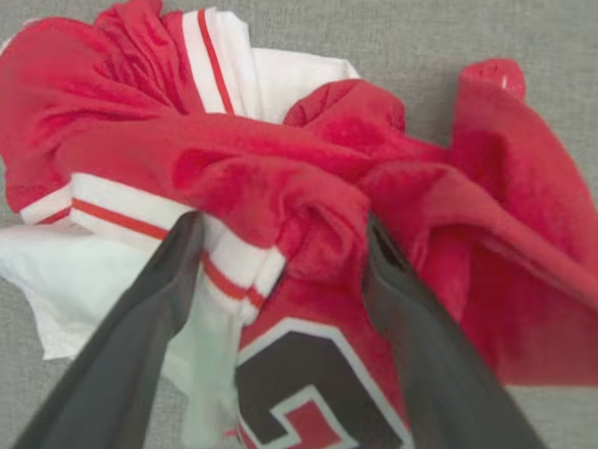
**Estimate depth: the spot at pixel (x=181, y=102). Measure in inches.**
5.9

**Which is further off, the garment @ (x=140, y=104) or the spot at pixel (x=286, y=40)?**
spot at pixel (x=286, y=40)

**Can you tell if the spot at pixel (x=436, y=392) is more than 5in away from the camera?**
no

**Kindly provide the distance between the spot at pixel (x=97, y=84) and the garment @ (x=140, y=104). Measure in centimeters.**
1.8

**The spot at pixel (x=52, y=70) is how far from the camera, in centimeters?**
13.1

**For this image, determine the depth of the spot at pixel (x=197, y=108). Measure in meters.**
0.153

